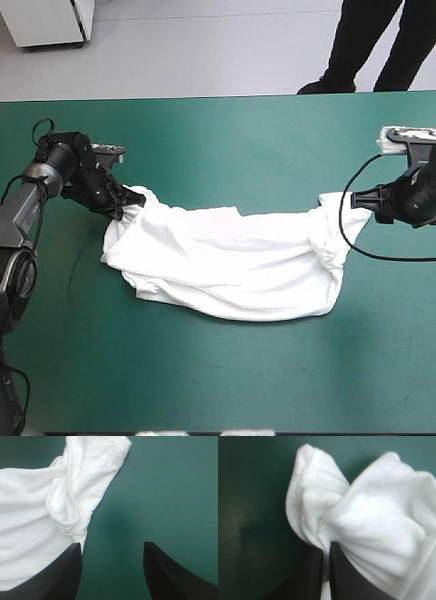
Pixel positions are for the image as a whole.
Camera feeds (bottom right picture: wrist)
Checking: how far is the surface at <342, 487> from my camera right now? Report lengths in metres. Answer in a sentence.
The surface at <342, 487> has a depth from the camera of 0.108 m.
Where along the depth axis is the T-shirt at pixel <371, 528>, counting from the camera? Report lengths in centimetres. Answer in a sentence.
The z-distance from the camera to the T-shirt at pixel <371, 528> is 10.9 cm.
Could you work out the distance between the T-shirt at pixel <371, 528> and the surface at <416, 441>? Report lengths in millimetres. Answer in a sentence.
The distance of the T-shirt at pixel <371, 528> from the surface at <416, 441> is about 63 mm.
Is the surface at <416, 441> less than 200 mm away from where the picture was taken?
Yes.
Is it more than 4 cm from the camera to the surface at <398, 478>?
Yes.
